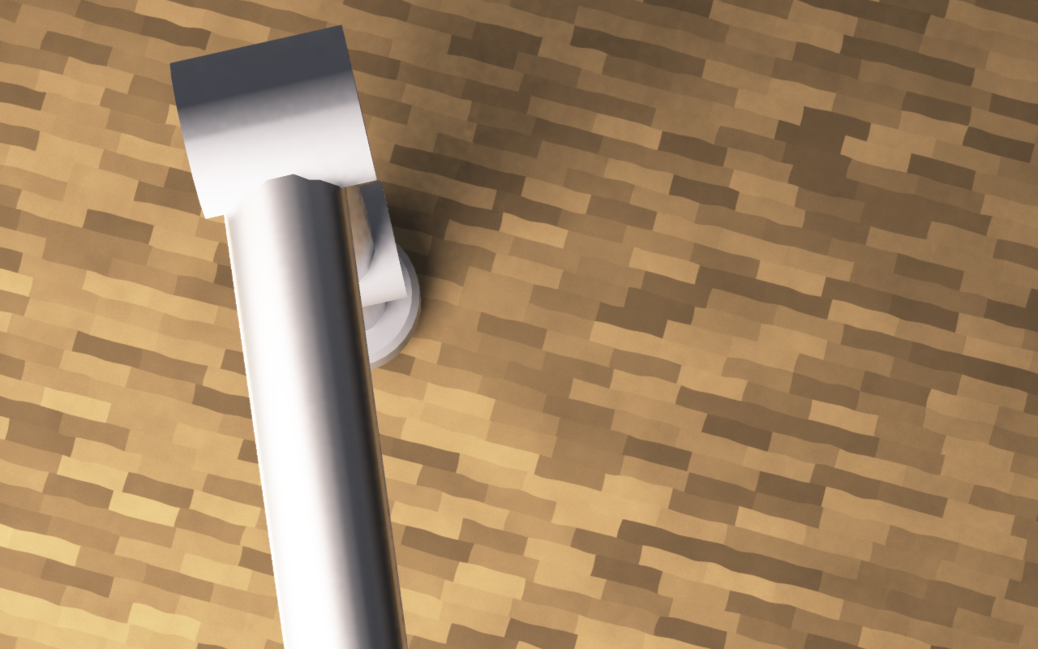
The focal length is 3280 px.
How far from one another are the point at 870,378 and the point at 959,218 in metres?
0.103

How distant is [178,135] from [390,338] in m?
0.174

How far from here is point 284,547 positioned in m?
1.234

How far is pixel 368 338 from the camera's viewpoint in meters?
1.783

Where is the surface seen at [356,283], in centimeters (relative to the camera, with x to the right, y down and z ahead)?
(-6.1, -1.5, 123.4)

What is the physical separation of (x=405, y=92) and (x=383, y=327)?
0.467ft

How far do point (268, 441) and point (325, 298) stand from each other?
5.9cm

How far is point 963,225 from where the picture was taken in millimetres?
1826

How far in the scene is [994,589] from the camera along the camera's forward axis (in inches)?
70.76

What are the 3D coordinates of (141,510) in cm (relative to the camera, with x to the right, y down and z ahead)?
(-20.8, 10.3, 180.5)

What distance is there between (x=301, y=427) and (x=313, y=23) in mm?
657

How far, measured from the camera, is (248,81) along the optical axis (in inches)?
47.34

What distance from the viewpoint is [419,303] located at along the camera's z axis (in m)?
1.798

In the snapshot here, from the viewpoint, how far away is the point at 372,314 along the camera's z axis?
1747 mm

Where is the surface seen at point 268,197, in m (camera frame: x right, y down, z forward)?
(-0.093, -0.047, 1.209)

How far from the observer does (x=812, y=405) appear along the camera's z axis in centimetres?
181.2

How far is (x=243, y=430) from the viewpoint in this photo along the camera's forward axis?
1.811m

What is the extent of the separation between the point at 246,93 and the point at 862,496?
694 millimetres
